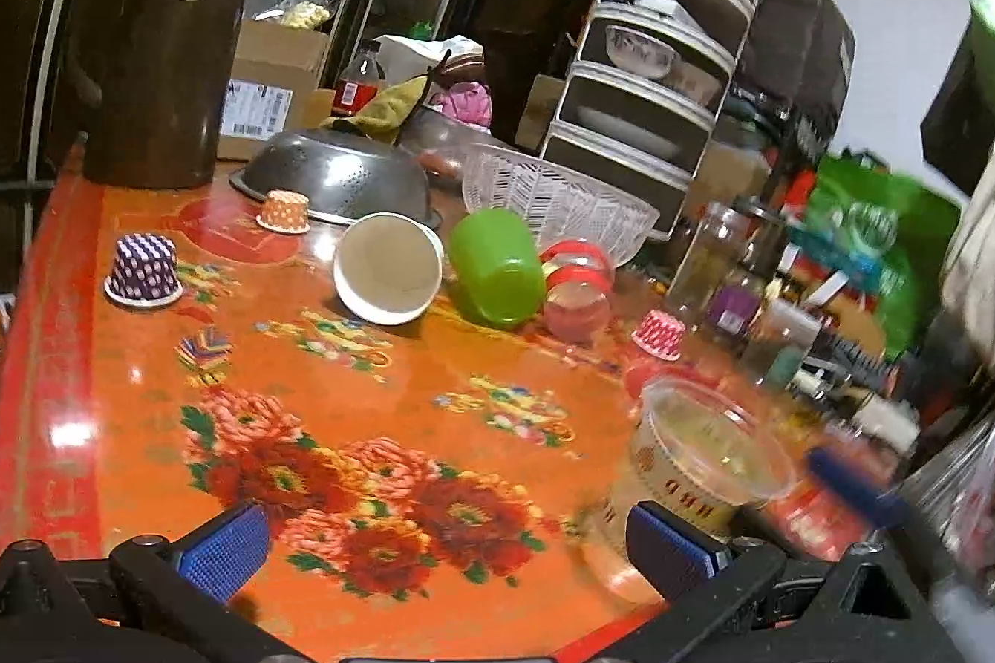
Is the green cup at 496,278's width under 9.2 cm? True or false?

true

the white paper cup at 390,278, width
[centimeters]

7.2

Farther one, the metal colander or the green cup at 496,278?

metal colander

Give me the range from the camera to the white paper cup at 390,278. [centimeters]

34.6

